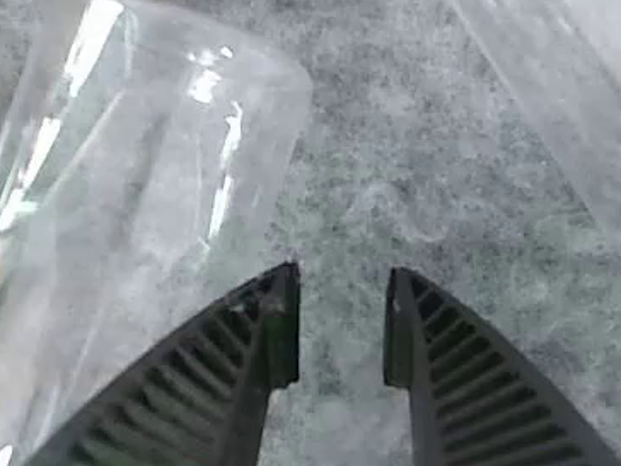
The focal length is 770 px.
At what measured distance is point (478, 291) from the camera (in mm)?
147

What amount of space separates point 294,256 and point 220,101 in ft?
0.114

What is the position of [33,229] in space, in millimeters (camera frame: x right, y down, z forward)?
(-53, -1, 155)

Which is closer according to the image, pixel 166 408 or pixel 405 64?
pixel 166 408

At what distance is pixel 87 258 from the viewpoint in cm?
15.4

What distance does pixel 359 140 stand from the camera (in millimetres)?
151

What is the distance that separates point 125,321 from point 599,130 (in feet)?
0.327

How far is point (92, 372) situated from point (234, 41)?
7.0 centimetres

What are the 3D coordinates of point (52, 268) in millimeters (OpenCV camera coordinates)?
(-49, 7, 154)

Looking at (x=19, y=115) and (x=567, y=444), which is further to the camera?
(x=19, y=115)

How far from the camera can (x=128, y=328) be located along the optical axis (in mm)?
153

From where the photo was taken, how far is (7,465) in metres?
0.153

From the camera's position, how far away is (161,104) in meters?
0.156

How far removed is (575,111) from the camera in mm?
148

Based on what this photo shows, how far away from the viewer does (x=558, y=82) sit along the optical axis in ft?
0.488

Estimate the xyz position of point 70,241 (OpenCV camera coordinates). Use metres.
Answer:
(-0.046, 0.001, 0.155)

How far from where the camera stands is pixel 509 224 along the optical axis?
147 mm

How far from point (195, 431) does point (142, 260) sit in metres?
0.063

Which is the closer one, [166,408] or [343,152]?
[166,408]

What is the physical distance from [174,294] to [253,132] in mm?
35

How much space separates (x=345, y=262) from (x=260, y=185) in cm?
2.3
